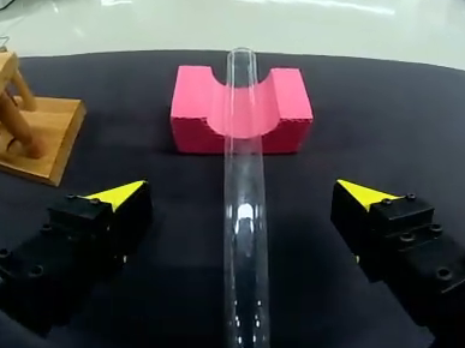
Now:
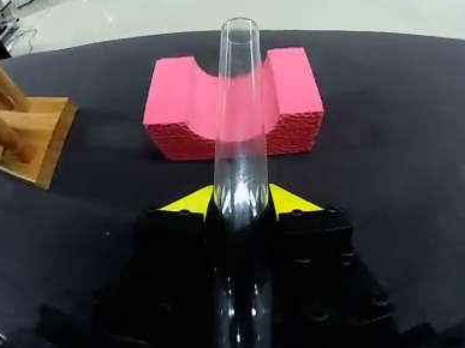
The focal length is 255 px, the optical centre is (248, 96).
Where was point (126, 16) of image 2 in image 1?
[98, 32]
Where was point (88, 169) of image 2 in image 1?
[102, 165]
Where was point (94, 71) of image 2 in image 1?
[99, 78]
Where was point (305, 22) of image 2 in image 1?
[273, 47]
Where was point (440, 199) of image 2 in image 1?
[406, 185]
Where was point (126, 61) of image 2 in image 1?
[132, 71]
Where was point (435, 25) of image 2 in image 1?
[400, 51]
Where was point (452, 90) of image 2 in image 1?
[412, 103]
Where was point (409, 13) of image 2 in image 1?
[374, 40]
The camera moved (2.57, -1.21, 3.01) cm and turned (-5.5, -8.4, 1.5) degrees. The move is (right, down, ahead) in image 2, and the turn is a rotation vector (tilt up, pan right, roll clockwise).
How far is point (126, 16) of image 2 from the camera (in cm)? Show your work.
Match in image 1: (98, 32)
Lens distortion: too large to triangulate
Depth by eye ≈ 172.9 cm
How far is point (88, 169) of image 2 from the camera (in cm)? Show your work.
Match in image 1: (102, 165)
Lens distortion: too large to triangulate
Depth by eye ≈ 12.9 cm
